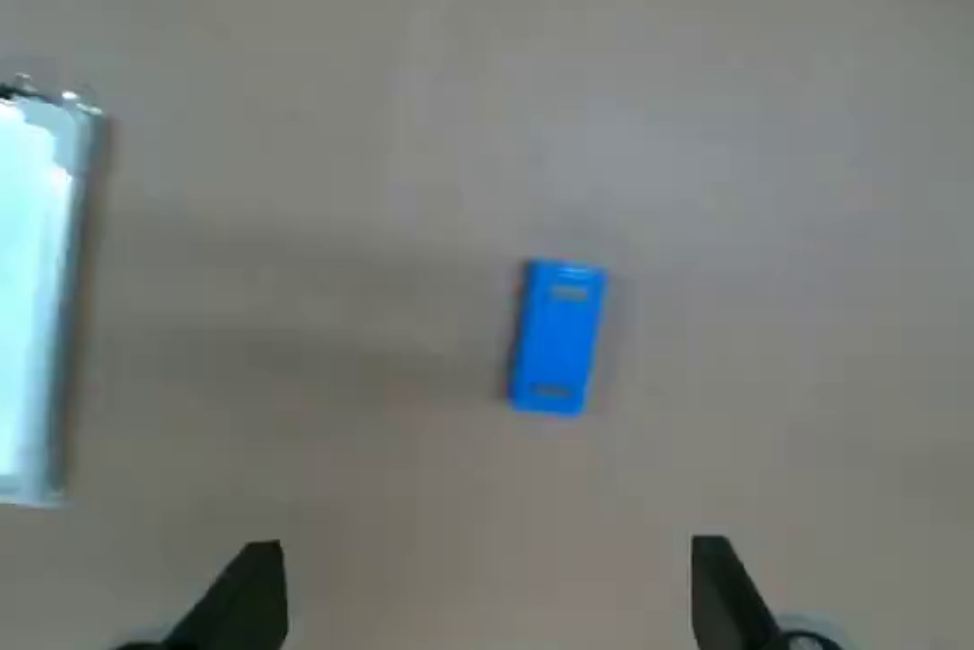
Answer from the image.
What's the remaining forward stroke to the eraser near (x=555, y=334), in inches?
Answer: Around 13.3 inches to go.
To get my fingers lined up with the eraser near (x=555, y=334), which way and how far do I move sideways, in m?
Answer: It comes to 0.024 metres right.
